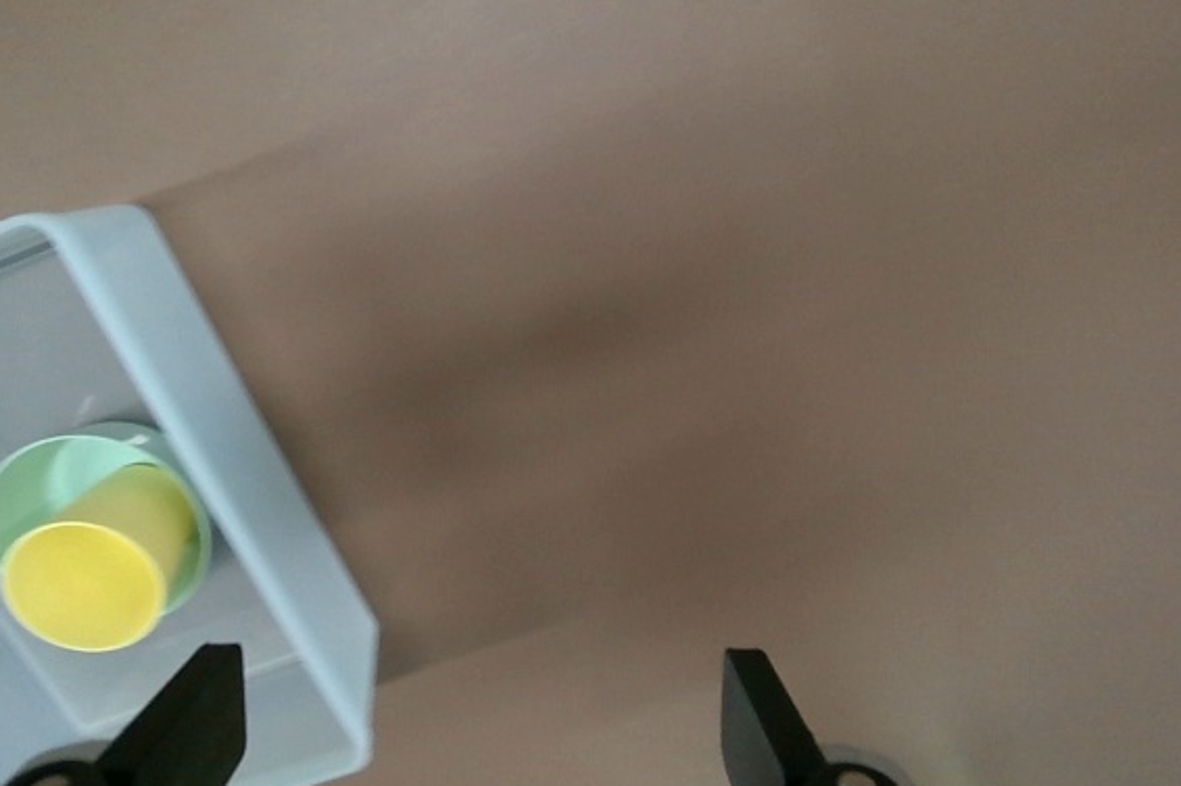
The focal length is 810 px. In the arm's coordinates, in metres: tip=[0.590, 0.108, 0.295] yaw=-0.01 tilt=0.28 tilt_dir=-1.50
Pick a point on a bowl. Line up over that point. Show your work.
Bowl: at (49, 476)
Going straight down, the gripper lands at: (504, 270)
Gap right in the picture ≈ -0.266 m
Gap up in the picture ≈ -0.107 m
Picture right, in the arm's axes = (cos(yaw), sin(yaw)) = (cos(-0.01), sin(-0.01)) = (1.000, -0.010)
Picture up, in the arm's axes = (-sin(yaw), cos(yaw)) = (0.010, 1.000)
Move = gap right * picture right + gap up * picture up = -0.266 * (1.000, -0.010) + (-0.107) * (0.010, 1.000) = (-0.267, -0.104) m
New position = tip + move = (0.590, 0.108) + (-0.267, -0.104) = (0.323, 0.004) m
Length of the move = sqrt((-0.267)^2 + (-0.104)^2) = 0.287 m
Lined up before moving (within 0.02 m)? 0.287 >= 0.02, so no
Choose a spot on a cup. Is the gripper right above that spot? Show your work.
Cup: at (86, 576)
Going straight down, the gripper lands at: (504, 270)
Gap right in the picture ≈ -0.203 m
Gap up in the picture ≈ -0.113 m
Picture right, in the arm's axes = (cos(yaw), sin(yaw)) = (cos(-0.01), sin(-0.01)) = (1.000, -0.010)
Picture up, in the arm's axes = (-sin(yaw), cos(yaw)) = (0.010, 1.000)
Move = gap right * picture right + gap up * picture up = -0.203 * (1.000, -0.010) + (-0.113) * (0.010, 1.000) = (-0.204, -0.111) m
New position = tip + move = (0.590, 0.108) + (-0.204, -0.111) = (0.386, -0.003) m
Length of the move = sqrt((-0.204)^2 + (-0.111)^2) = 0.232 m
Lined up (within 0.02 m)? 0.232 >= 0.02, so no
